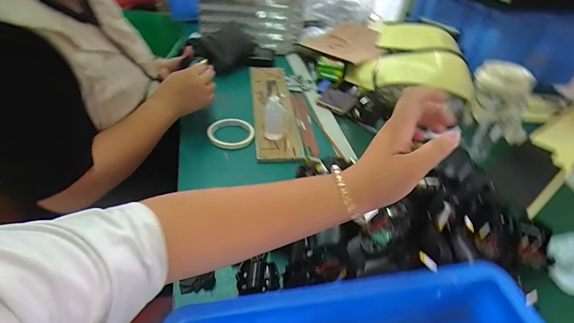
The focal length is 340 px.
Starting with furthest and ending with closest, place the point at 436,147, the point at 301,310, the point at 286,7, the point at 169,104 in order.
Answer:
the point at 286,7, the point at 169,104, the point at 301,310, the point at 436,147

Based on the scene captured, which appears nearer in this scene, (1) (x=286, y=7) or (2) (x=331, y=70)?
(2) (x=331, y=70)

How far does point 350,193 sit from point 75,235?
0.23m

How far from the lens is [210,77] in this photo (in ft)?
2.25

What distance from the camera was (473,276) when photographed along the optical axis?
0.39 meters

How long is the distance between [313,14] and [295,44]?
0.852 ft

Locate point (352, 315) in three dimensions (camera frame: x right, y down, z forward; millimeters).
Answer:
(76, 177, 394)

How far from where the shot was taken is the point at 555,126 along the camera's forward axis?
83.3 cm

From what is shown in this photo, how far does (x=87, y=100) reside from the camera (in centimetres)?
55.1

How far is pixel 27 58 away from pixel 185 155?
11.15 inches

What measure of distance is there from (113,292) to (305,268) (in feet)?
0.71

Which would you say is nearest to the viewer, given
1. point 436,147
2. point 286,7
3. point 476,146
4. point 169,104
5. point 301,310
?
point 436,147

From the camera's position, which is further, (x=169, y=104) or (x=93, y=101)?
(x=169, y=104)

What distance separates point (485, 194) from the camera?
1.700ft

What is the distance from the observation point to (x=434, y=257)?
0.41 m

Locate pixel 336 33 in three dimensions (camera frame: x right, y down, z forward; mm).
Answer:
(158, -409, 1100)

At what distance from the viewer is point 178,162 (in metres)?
0.65

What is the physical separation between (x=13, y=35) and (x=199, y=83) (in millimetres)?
280

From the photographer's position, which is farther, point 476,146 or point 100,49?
point 476,146

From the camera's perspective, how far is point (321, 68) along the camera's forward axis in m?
0.91

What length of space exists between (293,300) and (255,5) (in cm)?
86.5

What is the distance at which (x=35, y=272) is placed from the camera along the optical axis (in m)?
0.21

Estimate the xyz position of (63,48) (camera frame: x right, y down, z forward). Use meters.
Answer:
(-0.316, -0.159, 0.484)
